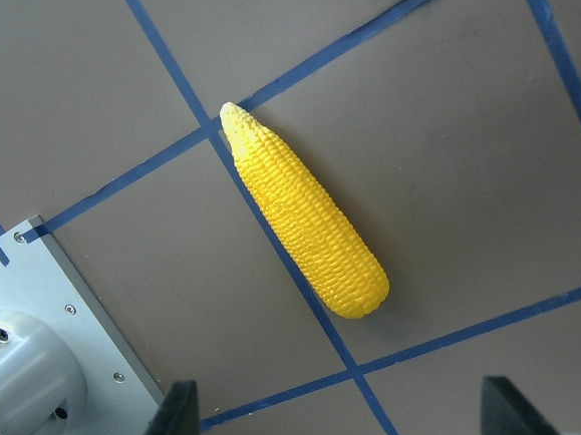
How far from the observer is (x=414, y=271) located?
36.1cm

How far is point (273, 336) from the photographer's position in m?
0.410

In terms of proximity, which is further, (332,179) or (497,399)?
(332,179)

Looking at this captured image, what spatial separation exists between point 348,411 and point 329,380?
0.035 m

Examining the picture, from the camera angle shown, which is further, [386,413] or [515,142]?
[386,413]

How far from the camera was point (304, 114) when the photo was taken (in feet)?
1.128

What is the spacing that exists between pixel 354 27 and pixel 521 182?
0.159 metres

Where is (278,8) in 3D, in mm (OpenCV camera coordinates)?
(-8, -146, 325)

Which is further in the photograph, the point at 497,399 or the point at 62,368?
the point at 62,368

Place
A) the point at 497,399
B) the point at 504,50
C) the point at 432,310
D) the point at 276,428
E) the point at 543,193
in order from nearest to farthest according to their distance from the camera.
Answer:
the point at 497,399, the point at 504,50, the point at 543,193, the point at 432,310, the point at 276,428

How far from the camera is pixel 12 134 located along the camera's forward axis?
0.407 m

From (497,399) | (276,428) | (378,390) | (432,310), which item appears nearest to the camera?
(497,399)

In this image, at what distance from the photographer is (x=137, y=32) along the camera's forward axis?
354mm

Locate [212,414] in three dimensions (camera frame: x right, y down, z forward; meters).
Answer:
(-0.076, 0.193, 0.454)

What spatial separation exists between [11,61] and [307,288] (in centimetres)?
30.7

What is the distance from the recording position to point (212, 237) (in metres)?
0.393

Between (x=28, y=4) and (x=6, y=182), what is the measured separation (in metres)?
0.156

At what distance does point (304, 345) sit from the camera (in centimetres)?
40.6

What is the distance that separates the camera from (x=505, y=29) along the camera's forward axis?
0.973ft

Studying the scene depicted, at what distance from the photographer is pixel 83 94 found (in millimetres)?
380

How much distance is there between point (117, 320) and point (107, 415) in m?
0.108

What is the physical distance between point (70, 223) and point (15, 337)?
0.415ft

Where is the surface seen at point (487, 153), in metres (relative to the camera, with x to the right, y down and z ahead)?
(0.138, -0.045, 0.322)
